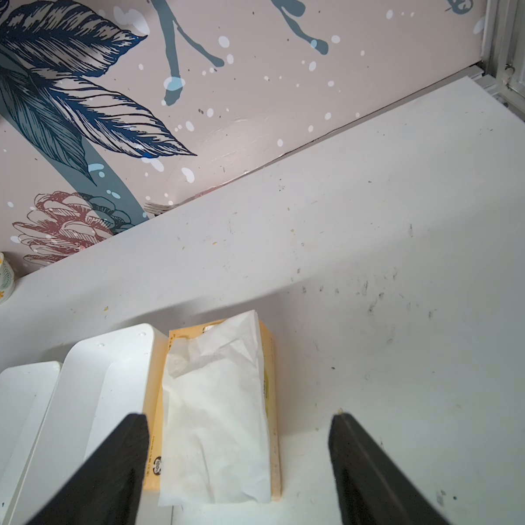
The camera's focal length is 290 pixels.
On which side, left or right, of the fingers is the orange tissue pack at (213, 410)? left
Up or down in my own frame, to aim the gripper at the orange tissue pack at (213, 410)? down
